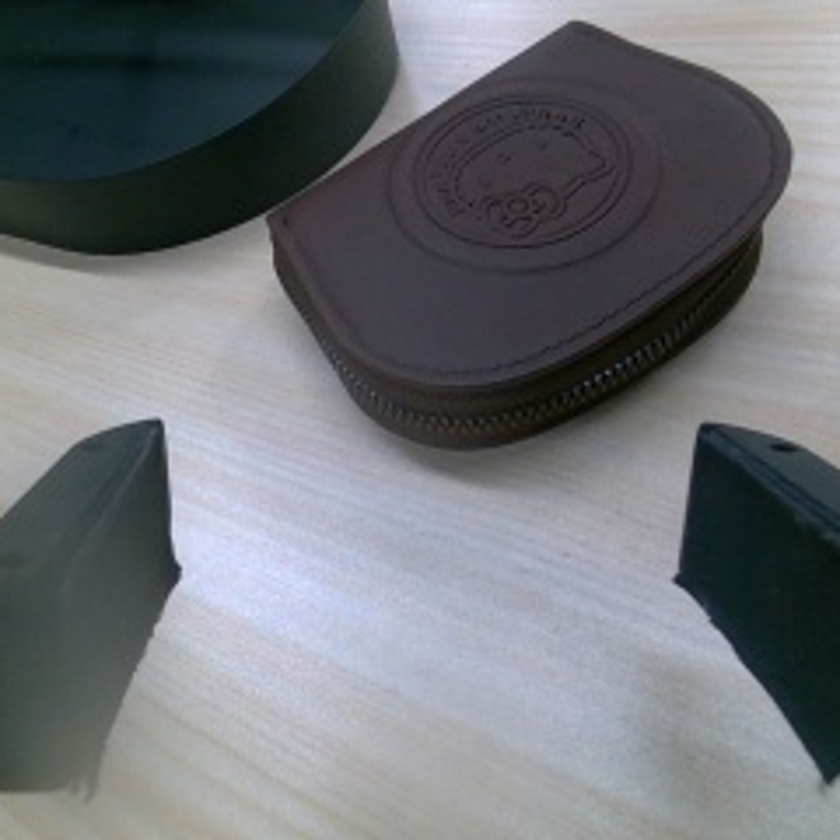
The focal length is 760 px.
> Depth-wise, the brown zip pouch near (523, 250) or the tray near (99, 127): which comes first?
Comparing how far the brown zip pouch near (523, 250) and the tray near (99, 127) are from the camera, the nearer is the brown zip pouch.
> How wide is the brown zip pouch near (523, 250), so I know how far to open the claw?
The width of the brown zip pouch near (523, 250) is 10.8cm.
